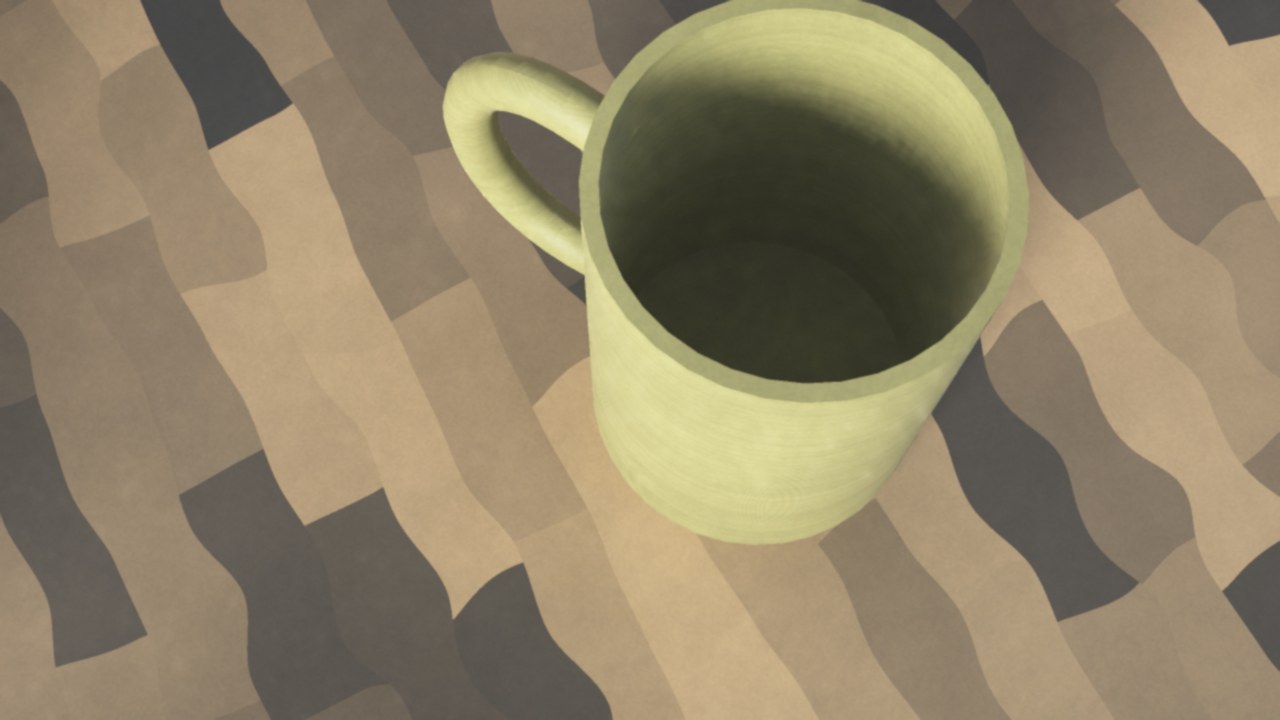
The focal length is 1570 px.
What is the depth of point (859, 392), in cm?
23.1
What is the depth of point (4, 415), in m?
0.332
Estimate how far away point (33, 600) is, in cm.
32.0
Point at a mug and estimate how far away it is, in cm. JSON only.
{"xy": [766, 247], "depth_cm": 34.2}
